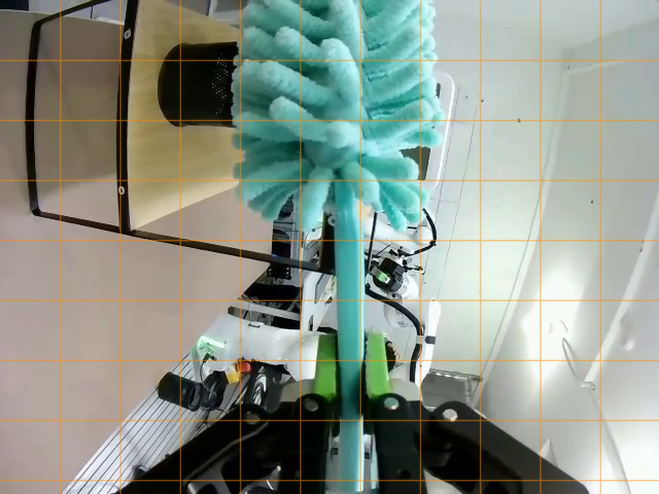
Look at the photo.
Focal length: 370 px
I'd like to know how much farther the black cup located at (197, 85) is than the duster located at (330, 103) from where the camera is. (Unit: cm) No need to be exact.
Estimated 15 centimetres.

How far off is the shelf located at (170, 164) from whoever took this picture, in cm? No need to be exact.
It's roughly 32 centimetres from the lens.

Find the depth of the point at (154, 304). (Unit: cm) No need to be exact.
I'd estimate 59 centimetres.

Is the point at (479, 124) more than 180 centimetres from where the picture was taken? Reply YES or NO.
YES

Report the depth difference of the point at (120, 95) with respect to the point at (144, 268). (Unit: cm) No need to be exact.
-31 centimetres.

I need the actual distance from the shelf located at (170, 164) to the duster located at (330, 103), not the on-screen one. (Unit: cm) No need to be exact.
approx 26 centimetres

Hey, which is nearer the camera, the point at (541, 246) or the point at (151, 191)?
The point at (151, 191).

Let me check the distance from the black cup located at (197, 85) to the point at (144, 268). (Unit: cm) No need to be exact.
Roughly 38 centimetres in a straight line.

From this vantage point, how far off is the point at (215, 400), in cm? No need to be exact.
I'd estimate 118 centimetres.

